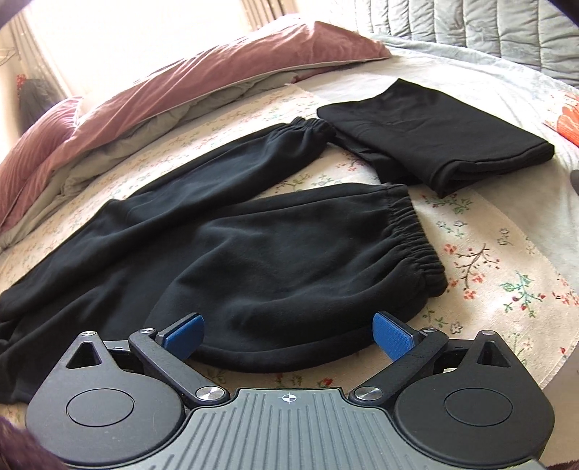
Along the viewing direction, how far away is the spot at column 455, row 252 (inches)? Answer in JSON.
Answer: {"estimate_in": 7.7}
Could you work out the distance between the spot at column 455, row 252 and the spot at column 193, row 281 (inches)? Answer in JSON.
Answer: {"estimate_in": 8.5}
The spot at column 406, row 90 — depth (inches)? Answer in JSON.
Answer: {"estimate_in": 15.8}
